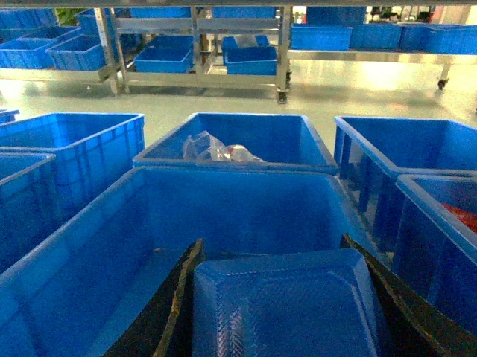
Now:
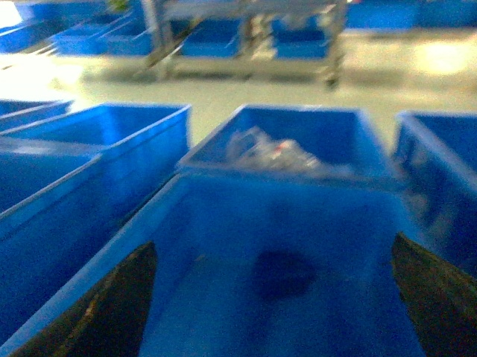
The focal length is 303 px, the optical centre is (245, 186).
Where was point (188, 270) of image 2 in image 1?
[144, 260]
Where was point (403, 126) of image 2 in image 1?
[338, 127]
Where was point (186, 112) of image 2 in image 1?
[140, 120]
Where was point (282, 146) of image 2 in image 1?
[233, 147]
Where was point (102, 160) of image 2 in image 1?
[54, 161]
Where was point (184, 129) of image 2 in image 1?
[138, 137]
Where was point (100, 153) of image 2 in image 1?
[52, 154]
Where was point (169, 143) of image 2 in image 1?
[123, 149]
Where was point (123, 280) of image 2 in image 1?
on the gripper
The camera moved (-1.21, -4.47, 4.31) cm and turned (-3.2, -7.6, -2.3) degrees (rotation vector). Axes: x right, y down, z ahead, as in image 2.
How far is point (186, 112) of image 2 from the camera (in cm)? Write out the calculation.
In image 1: (140, 120)
Lens distortion: small
With the camera's turn undone = (140, 120) rotated by (3.2, 7.6, 2.3) degrees = (185, 101)
Parallax in y = 101 - 112 = -11 px
Pixels from centre = 101 - 186 = -85 px
Depth = (focal length × move down - pixels from centre × move ahead) / parallax = (303 × (-4.47) - (-85) × 4.31) / (-11) = (-1354.41 - (-366.35)) / (-11) = -988.06 / (-11) = 89.8 cm
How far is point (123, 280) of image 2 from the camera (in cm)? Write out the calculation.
In image 1: it moves with the camera, so can't triangulate
Depth ≈ 8.1 cm
